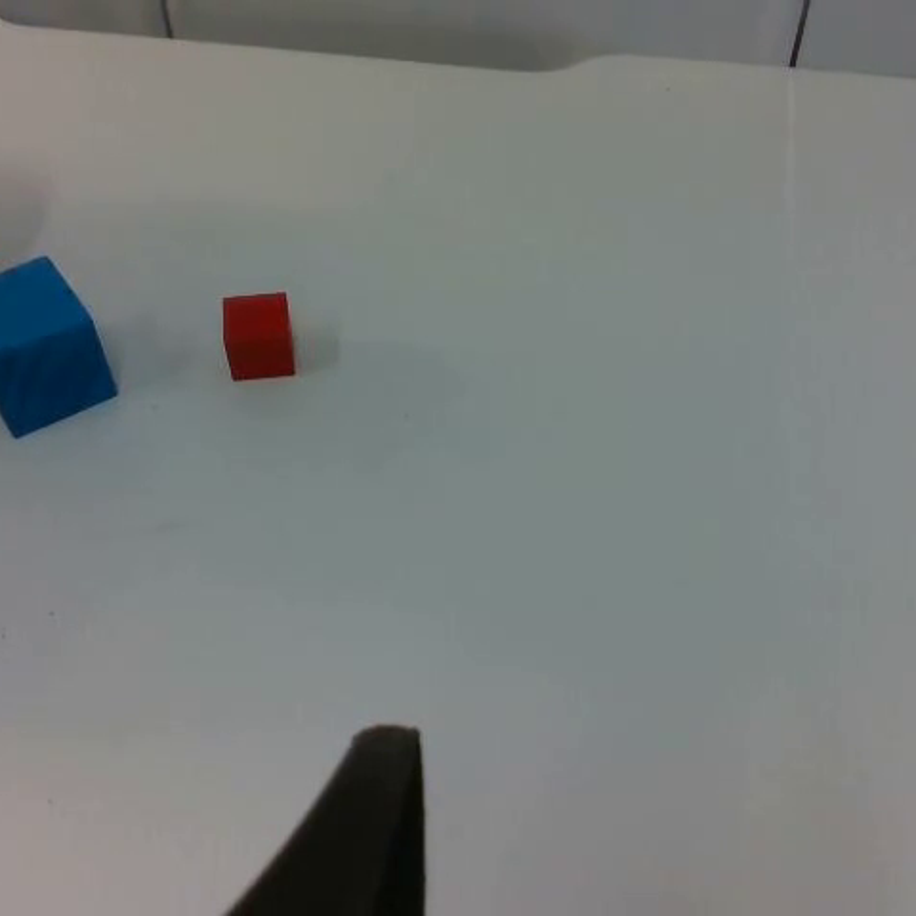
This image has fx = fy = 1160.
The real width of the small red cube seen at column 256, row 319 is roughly 3 cm.
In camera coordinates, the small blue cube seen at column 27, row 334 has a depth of 49 cm.
